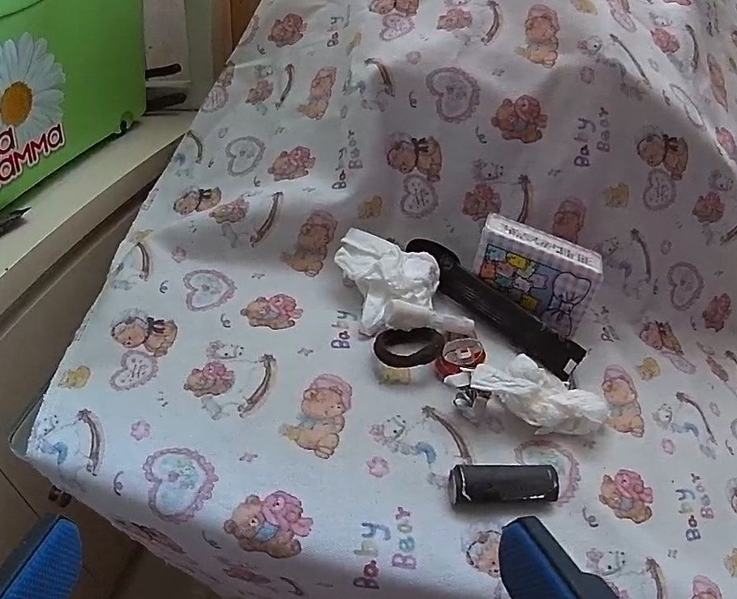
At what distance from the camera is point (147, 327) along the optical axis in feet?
0.838

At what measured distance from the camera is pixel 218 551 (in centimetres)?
18.1

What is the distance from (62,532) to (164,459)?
0.375 feet

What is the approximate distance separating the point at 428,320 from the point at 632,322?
0.159 m

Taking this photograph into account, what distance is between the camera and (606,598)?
71 millimetres

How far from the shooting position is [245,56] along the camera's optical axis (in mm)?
375

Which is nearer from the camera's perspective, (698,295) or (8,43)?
(8,43)

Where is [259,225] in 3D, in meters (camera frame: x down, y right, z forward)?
(-0.047, -0.067, 0.304)

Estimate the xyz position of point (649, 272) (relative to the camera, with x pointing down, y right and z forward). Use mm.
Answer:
(-25, 195, 306)

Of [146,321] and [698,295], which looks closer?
[146,321]

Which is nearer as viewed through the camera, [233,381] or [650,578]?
[650,578]

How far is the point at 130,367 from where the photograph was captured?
0.235 meters

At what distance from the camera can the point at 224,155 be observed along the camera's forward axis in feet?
1.160

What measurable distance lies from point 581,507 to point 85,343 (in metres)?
0.268

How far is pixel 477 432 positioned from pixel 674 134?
228mm

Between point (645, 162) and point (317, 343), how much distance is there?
9.42 inches

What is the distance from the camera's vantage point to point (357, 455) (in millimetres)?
210

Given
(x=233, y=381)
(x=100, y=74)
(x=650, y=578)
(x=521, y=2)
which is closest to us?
(x=650, y=578)

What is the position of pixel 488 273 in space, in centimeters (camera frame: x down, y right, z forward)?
(-1.6, 7.0, 28.6)

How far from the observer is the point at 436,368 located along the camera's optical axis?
25.6 cm

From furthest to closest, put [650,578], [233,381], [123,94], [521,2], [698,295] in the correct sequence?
[123,94] → [698,295] → [521,2] → [233,381] → [650,578]

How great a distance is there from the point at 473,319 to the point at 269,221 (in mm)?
138

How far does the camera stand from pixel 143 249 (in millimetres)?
291
